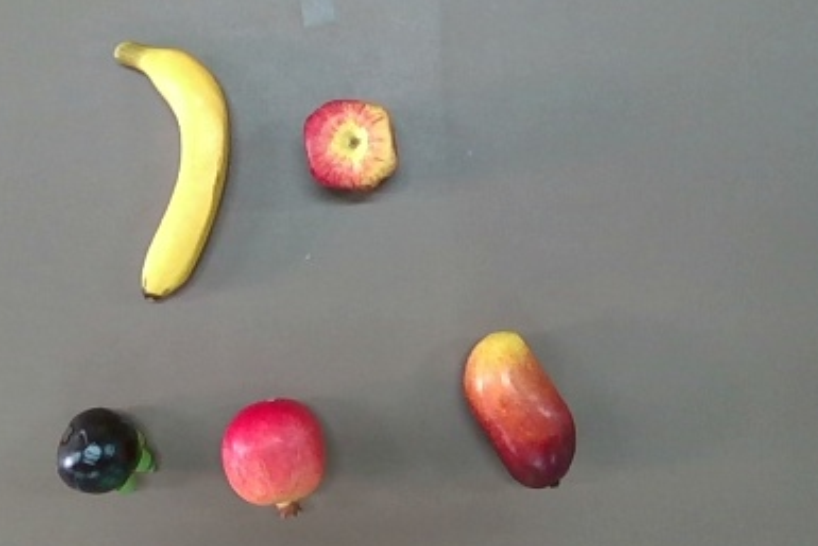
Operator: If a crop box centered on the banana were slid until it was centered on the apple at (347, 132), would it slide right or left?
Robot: right
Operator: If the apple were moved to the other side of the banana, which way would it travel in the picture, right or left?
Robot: left
